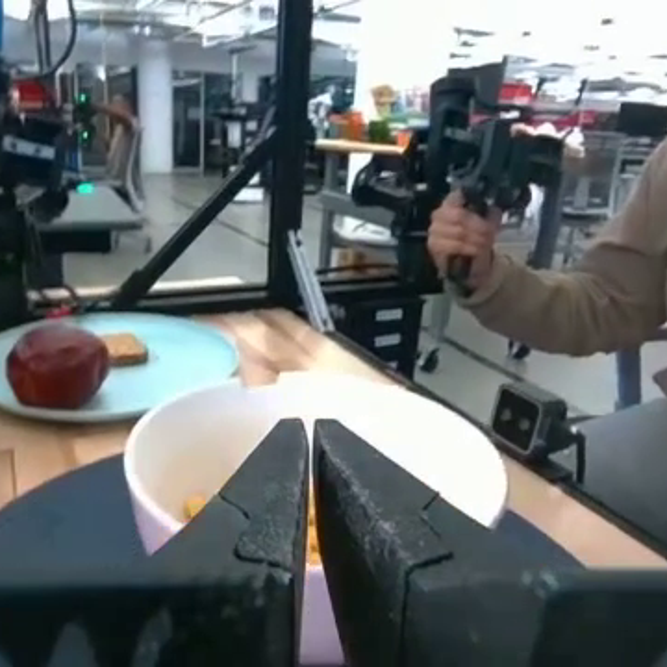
Prompt: The red fruit at column 58, row 360, relative to the gripper: left side or right side?
Response: left

Prompt: The red fruit at column 58, row 360 — how far ahead of the fingertips along the approach axis?
Response: 358 millimeters

